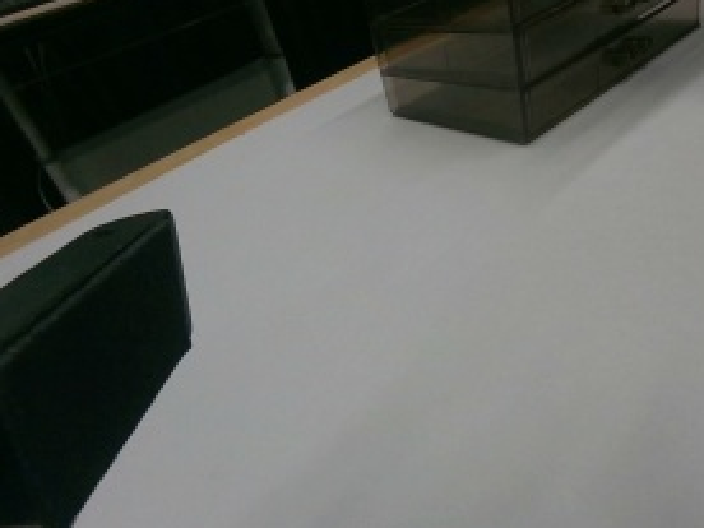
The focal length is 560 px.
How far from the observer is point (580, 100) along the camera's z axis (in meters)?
0.349

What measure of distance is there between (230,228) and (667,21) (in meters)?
0.348

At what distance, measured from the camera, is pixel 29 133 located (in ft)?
4.965

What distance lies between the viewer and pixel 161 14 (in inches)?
72.13

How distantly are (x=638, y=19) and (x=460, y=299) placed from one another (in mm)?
270

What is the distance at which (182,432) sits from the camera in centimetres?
22.3

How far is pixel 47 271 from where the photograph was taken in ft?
0.253

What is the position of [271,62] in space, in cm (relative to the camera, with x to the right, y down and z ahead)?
(-26.8, -69.0, 192.0)

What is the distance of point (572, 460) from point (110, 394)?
0.136 meters

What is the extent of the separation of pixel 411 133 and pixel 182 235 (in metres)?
0.171

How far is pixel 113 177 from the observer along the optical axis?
66.76 inches

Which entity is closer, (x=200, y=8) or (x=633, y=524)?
(x=633, y=524)

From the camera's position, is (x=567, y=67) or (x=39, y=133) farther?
(x=39, y=133)

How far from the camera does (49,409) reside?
0.222 feet

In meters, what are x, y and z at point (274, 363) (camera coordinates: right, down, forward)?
(-0.032, 0.042, 0.239)

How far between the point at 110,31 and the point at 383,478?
1921 mm

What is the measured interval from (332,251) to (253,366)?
8.2cm

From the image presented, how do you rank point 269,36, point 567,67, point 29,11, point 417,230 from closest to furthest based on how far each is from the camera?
point 417,230
point 567,67
point 29,11
point 269,36

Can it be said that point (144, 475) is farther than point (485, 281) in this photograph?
No

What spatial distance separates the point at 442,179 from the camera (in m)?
0.329

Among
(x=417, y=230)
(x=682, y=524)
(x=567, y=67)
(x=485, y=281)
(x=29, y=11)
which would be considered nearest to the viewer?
(x=682, y=524)

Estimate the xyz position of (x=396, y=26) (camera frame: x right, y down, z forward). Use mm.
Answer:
(31, -160, 367)

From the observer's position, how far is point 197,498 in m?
0.195
